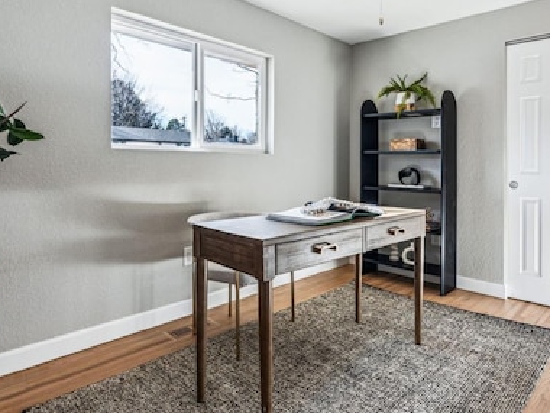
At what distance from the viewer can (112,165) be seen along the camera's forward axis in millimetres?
2471

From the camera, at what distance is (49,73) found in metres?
2.19

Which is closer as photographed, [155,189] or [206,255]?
[206,255]

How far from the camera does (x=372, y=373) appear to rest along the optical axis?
2097 millimetres

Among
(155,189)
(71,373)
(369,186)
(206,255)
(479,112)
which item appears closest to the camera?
(206,255)

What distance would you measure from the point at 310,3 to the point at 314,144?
4.24 ft

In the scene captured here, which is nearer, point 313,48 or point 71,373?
point 71,373

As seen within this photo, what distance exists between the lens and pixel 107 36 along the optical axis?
2.37m

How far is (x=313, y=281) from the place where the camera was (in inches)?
144

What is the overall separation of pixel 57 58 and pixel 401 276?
3.25 metres

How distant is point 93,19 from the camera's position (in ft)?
7.59

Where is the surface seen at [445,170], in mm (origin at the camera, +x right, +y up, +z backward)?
(1468, 317, -3214)

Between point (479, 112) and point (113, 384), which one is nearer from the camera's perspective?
point (113, 384)

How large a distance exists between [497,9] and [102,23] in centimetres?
300

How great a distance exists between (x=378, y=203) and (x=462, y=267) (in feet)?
3.22

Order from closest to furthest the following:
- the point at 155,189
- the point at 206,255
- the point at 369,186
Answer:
the point at 206,255, the point at 155,189, the point at 369,186

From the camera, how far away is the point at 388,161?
3920 millimetres

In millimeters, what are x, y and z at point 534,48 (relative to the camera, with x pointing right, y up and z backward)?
(2065, 1250, -2812)

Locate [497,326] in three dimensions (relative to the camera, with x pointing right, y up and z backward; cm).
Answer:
(150, -79, -259)

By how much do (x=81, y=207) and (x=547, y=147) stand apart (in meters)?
3.28

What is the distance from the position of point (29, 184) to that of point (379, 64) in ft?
10.4

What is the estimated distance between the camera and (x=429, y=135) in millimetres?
3530

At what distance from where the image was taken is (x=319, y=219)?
1.73m
